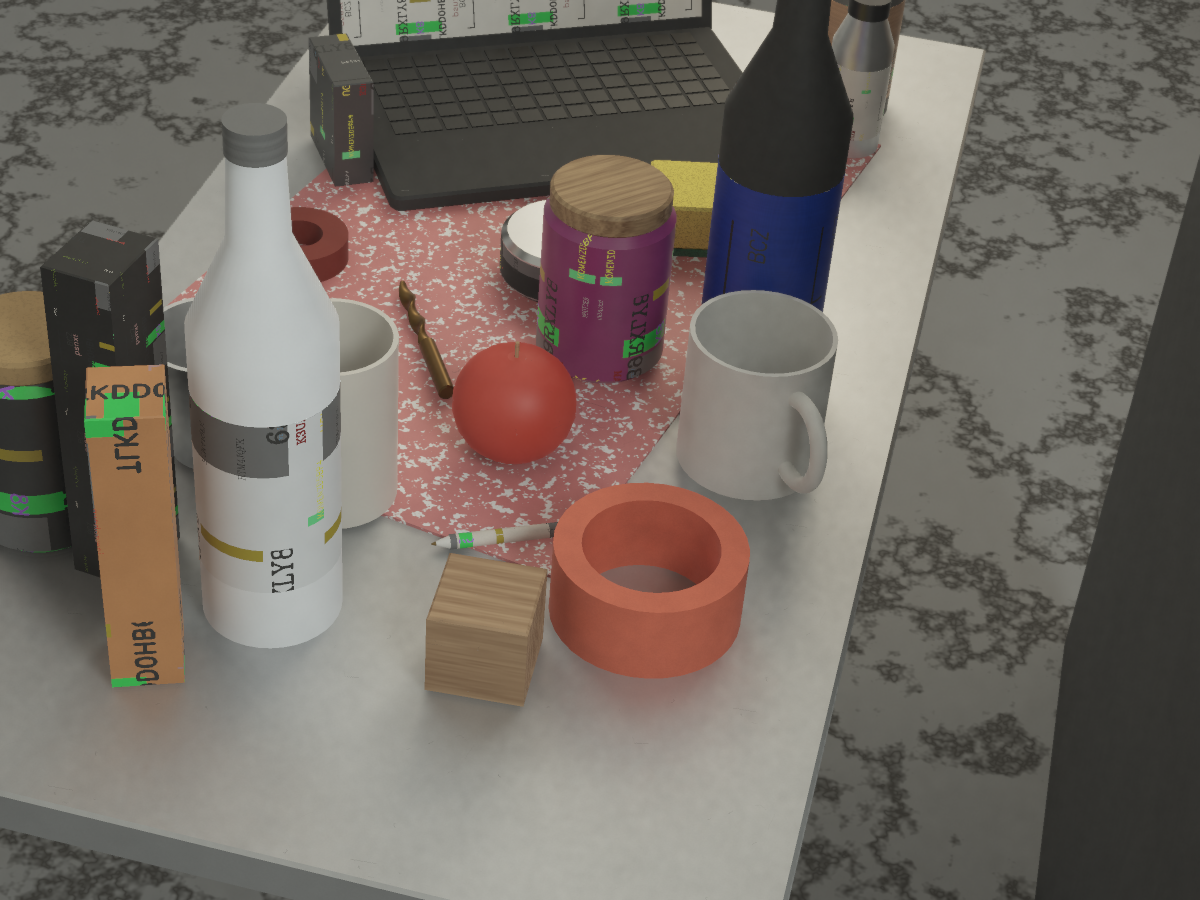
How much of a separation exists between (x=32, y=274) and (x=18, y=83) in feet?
1.48

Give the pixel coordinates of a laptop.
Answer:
(532, 90)

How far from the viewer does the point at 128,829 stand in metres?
1.05

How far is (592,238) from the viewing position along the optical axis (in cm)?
128.3

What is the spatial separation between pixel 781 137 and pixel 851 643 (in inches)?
37.19

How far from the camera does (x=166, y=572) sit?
1075mm

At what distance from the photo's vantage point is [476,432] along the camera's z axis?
1249mm

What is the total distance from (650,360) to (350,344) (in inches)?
8.35

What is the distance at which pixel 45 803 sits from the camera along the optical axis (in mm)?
1056

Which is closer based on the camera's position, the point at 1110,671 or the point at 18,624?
the point at 18,624

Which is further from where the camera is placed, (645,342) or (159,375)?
(645,342)

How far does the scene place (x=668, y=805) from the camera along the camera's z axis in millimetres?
1081

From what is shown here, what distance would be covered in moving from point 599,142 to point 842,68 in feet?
0.60

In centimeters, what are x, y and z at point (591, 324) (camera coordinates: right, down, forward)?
(-0.5, -7.7, 131.6)

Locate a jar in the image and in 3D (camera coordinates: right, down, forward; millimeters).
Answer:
[606, 267], at (4, -109, 1289)

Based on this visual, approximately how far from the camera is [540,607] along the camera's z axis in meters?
1.13

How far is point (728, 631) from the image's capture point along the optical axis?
3.807ft

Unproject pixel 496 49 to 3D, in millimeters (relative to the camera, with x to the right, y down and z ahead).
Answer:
(-80, -309, 1657)

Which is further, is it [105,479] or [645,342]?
[645,342]
